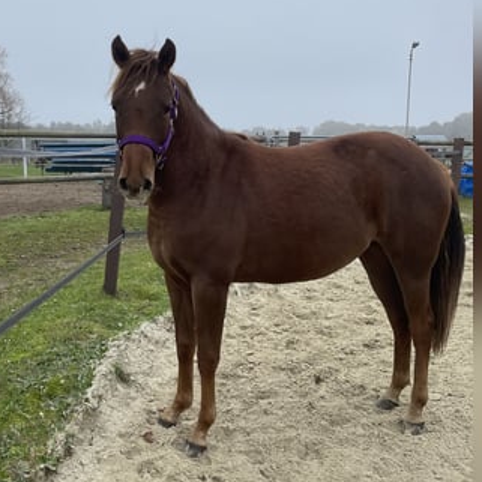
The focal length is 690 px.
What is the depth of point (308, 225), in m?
3.26
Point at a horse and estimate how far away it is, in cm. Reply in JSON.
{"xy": [283, 225], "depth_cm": 322.7}
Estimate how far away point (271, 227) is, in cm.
321.3
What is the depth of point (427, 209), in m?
3.39
